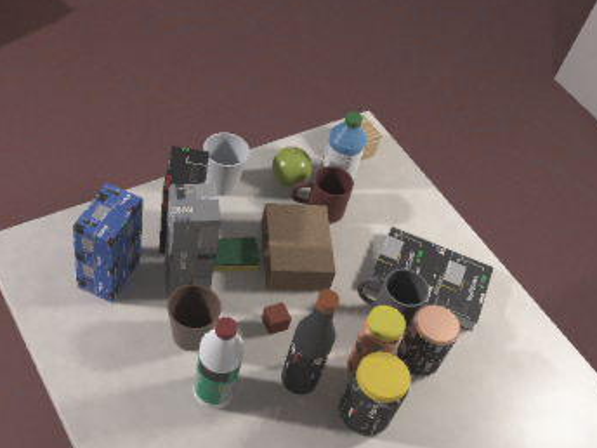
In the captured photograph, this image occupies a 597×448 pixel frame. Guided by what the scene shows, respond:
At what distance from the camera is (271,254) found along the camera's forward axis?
136.9cm

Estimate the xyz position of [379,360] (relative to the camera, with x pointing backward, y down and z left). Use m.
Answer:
(-1.196, 0.201, -0.118)

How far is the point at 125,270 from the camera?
4.332 feet

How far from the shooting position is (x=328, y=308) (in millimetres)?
1112

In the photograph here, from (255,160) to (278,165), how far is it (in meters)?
0.086

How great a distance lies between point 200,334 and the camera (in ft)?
4.056

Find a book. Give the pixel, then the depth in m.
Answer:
(443, 273), 1.449 m

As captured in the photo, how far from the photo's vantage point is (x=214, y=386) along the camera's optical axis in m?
1.178

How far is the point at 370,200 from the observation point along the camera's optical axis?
1566mm

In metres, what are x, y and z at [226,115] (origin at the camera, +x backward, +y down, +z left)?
(-2.639, -0.352, 0.235)

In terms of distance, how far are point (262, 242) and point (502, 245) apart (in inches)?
48.86

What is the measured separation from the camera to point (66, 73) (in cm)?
263.4

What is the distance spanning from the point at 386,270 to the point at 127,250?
0.453 meters

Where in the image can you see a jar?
(377, 334)

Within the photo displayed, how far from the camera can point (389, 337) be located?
1.204 metres

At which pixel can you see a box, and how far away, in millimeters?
(191, 235), 1220 millimeters

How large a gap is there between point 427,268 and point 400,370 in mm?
304
